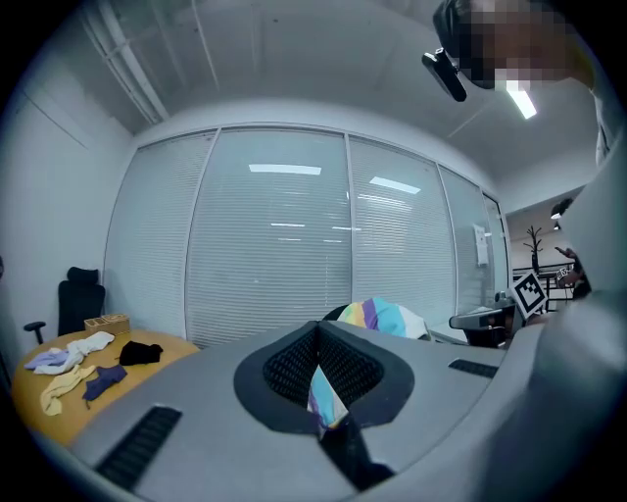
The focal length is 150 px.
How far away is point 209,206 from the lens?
0.83 metres

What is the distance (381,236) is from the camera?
1.00m

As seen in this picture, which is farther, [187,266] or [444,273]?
[444,273]

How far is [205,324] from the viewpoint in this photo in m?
0.73

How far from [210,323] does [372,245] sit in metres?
1.16

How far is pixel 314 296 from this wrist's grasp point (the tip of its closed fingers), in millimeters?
792

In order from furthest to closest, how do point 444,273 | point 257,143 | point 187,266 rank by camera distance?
1. point 444,273
2. point 257,143
3. point 187,266

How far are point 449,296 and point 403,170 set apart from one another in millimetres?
1237

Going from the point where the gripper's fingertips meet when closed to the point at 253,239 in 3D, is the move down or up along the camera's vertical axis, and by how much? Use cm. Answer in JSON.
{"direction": "up", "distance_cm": 11.8}

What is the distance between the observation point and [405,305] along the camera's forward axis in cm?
95.7

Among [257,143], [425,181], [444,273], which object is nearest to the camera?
[257,143]

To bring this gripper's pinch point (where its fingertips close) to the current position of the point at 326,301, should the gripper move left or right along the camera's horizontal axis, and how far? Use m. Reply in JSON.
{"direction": "right", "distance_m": 0.062}

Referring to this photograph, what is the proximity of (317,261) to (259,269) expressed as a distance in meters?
0.36

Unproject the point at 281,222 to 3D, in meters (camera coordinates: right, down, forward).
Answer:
(-0.209, -0.177, 0.900)

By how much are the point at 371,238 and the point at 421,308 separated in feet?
2.30

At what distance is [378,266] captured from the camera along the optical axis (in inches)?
37.91

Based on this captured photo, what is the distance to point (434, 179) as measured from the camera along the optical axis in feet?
3.99

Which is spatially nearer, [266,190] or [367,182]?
[266,190]

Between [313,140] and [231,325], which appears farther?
[313,140]

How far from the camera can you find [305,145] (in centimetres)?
101.2

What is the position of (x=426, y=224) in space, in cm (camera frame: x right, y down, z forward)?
(96.4, -22.8, 109.8)

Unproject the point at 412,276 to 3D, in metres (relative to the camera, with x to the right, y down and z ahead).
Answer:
(0.743, 0.196, 1.002)

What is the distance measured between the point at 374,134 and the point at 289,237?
4.220 feet

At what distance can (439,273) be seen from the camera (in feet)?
3.46

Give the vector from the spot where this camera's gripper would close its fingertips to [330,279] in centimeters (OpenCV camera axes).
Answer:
(8.7, 12.9, 78.9)

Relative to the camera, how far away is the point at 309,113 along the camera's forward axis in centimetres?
106.2

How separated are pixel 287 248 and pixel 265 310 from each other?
0.39 m
